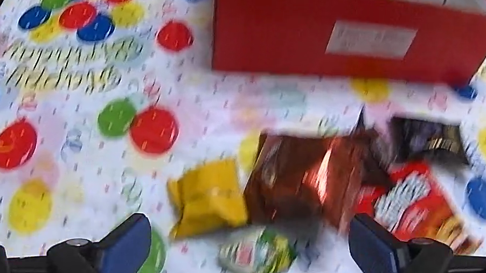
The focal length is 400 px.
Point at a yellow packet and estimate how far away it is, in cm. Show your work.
Position in the image: (207, 204)
Opposite edges: (197, 165), (211, 232)
Size in the image = √((211 − 197)² + (232 − 165)²) = 68 px
Physical size ≈ 4.9 cm
Distance = focal length × physical size ÷ size in the image = 400 × 4.9 ÷ 68 = 28.8 cm
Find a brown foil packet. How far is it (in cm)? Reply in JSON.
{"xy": [306, 183], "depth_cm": 25.3}
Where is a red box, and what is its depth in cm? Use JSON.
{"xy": [355, 40], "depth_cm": 34.7}
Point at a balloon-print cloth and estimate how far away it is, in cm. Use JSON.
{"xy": [67, 89], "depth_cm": 35.2}
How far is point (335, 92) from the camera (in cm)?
37.9
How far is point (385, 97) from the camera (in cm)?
38.3
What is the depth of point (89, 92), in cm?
35.2
